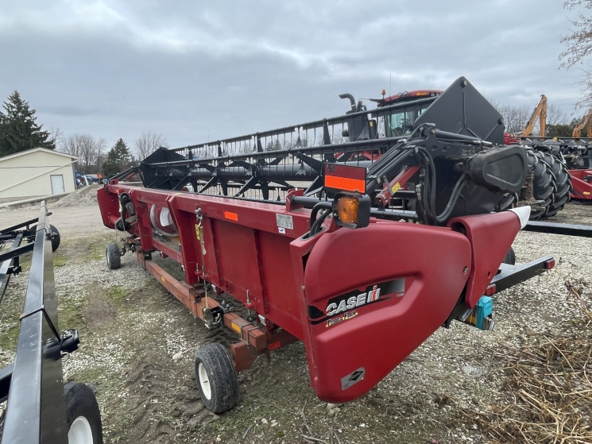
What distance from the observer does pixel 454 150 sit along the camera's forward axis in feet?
7.22

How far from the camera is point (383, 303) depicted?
186 cm

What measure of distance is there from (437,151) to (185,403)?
7.70ft

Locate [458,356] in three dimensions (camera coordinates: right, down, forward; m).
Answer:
(1.28, 1.06, 3.04)

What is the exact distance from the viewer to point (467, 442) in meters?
2.17

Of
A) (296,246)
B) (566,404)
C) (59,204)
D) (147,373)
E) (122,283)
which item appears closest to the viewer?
(296,246)

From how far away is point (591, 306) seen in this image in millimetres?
3815

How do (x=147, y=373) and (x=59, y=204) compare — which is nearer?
(x=147, y=373)

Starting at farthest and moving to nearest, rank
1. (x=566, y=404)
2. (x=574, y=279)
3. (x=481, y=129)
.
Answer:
(x=574, y=279) → (x=481, y=129) → (x=566, y=404)

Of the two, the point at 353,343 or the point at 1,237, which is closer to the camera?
the point at 353,343

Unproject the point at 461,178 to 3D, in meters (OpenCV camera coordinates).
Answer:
(0.95, -0.25, 2.21)

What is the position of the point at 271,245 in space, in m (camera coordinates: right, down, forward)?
(-0.16, 0.15, 2.46)

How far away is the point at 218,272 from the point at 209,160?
215 cm

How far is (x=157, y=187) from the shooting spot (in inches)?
287

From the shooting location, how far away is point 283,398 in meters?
2.66

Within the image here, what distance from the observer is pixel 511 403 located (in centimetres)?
243

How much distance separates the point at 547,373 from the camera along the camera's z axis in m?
2.64

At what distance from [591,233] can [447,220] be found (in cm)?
142

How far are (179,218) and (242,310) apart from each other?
126cm

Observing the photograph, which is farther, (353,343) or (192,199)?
(192,199)

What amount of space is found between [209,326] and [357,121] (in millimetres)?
2206

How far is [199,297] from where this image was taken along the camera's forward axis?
135 inches

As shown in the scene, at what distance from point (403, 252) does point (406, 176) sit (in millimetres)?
433
